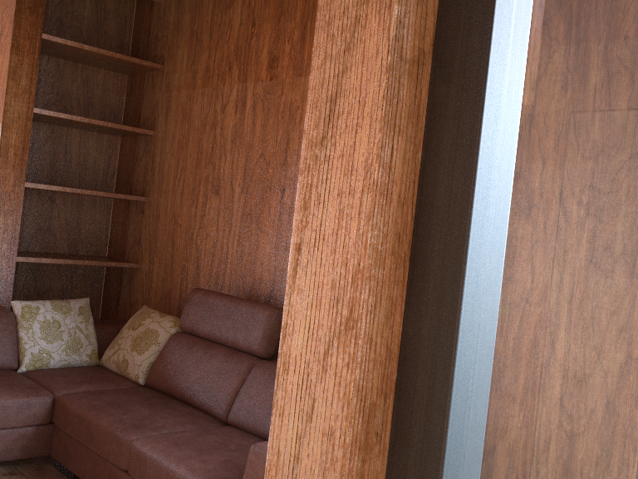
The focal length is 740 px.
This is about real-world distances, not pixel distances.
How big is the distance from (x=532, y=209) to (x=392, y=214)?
0.12m

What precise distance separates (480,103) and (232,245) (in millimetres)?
3009

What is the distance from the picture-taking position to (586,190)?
0.56m

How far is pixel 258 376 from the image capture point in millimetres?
2847

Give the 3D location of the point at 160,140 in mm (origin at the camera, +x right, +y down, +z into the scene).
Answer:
(-890, -554, 4135)

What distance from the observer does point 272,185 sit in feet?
11.1

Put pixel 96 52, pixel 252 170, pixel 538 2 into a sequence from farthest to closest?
pixel 96 52, pixel 252 170, pixel 538 2

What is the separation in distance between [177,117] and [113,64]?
544 mm

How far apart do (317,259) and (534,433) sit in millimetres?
231

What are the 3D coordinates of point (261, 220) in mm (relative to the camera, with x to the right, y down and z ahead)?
(-267, -87, 3410)

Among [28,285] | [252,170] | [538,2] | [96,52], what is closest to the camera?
[538,2]

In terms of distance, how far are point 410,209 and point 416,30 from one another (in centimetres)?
16

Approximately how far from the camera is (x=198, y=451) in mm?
2453

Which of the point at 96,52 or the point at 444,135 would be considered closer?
the point at 444,135

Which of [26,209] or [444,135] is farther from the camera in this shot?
[26,209]

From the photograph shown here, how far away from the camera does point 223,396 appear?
2.90 meters

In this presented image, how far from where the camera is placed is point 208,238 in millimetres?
3713

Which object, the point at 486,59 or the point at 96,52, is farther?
the point at 96,52

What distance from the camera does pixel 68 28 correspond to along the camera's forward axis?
4.22 meters

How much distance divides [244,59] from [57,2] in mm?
1331

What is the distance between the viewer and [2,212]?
3658mm

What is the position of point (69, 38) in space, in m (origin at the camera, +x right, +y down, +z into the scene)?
(-1.44, -1.16, 4.23)

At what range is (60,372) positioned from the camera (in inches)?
132
